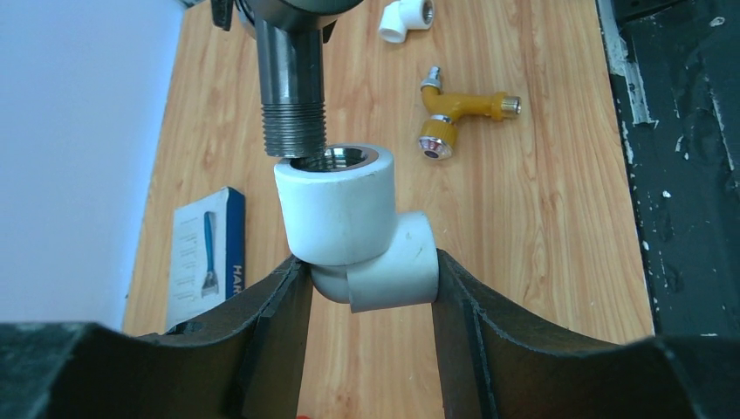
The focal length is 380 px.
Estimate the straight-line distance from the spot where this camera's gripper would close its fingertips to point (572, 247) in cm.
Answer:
23.8

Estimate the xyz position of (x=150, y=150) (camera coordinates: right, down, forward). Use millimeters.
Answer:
(-425, -117, 703)

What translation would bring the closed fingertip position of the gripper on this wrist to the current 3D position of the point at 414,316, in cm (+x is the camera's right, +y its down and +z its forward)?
(3.8, 8.4, 22.1)

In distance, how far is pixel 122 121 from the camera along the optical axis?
2.187 feet

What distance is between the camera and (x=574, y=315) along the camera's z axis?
30.5 cm

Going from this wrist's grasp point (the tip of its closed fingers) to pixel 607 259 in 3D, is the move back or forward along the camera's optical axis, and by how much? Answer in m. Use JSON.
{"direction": "forward", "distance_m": 0.154}

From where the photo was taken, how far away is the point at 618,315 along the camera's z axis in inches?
11.44

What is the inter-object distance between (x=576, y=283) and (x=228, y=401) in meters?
0.315

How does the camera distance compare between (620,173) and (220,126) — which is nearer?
(620,173)

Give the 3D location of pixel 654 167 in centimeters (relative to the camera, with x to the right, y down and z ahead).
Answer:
(22.5, -3.7, 30.3)

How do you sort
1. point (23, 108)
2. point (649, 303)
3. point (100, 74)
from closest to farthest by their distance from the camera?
1. point (649, 303)
2. point (23, 108)
3. point (100, 74)

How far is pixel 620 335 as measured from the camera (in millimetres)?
287

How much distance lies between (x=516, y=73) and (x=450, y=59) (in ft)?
0.260

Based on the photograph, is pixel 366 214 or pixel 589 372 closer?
pixel 589 372

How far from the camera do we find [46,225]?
1.813ft

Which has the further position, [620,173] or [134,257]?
[134,257]

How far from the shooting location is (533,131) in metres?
0.360

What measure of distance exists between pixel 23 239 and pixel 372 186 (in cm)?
65.4

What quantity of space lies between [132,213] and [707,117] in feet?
2.576

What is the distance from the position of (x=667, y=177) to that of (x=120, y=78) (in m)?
0.817

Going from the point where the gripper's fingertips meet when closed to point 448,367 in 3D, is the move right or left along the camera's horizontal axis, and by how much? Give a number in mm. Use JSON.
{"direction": "right", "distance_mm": 22}

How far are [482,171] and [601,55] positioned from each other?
151mm

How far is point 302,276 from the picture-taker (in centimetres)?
11.6

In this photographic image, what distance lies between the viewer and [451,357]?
0.346ft

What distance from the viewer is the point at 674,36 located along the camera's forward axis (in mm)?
319

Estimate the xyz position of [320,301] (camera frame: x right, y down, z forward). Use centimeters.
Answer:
(-6.4, 10.1, 42.8)

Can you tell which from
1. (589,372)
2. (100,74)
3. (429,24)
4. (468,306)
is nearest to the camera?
(589,372)
